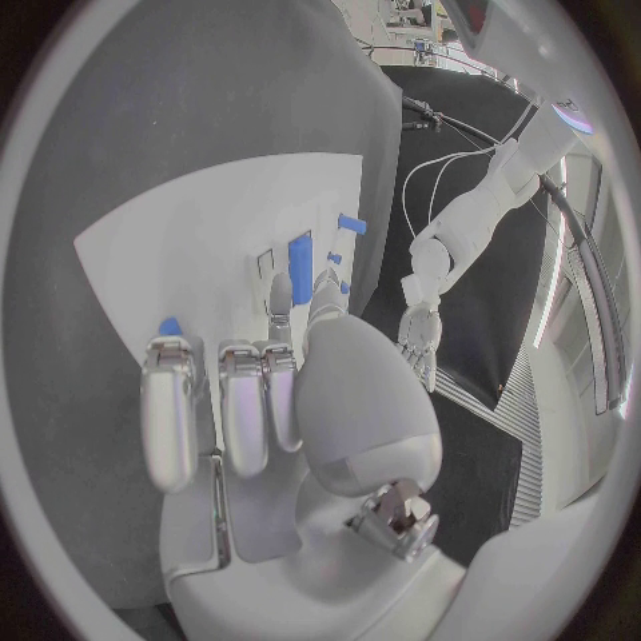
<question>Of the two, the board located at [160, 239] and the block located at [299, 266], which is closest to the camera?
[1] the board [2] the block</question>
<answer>[1]</answer>
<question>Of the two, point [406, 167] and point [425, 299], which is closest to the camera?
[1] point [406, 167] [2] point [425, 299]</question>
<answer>[2]</answer>
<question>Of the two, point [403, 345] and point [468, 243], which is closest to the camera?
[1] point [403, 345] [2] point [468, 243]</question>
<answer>[2]</answer>
